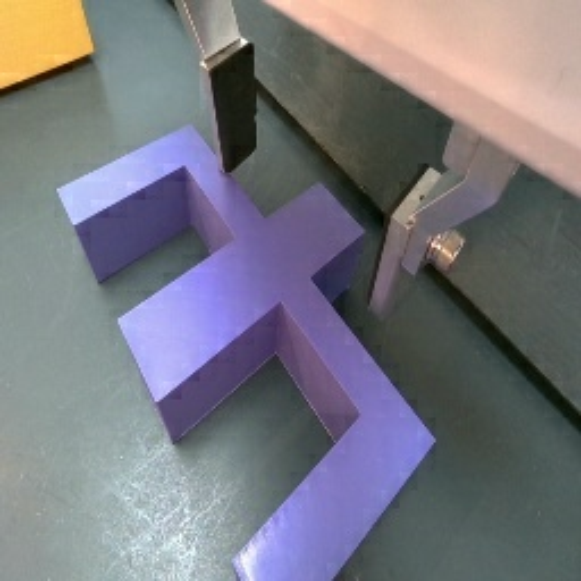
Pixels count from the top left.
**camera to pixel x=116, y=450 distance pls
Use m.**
Around 0.136m.

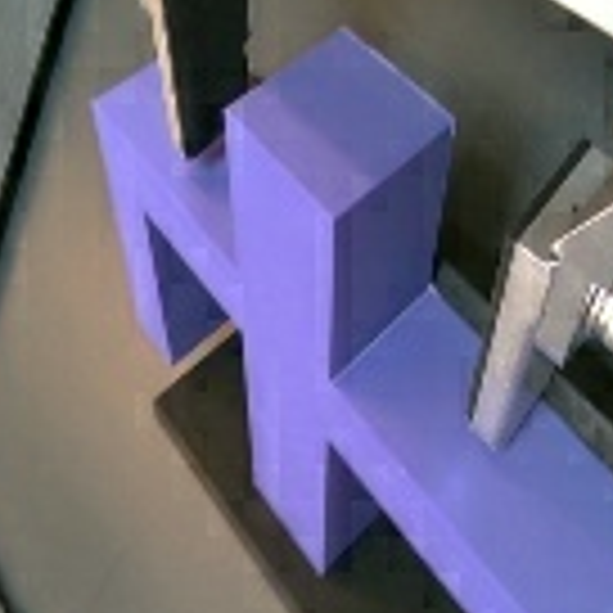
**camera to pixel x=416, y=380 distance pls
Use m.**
Around 0.141m.

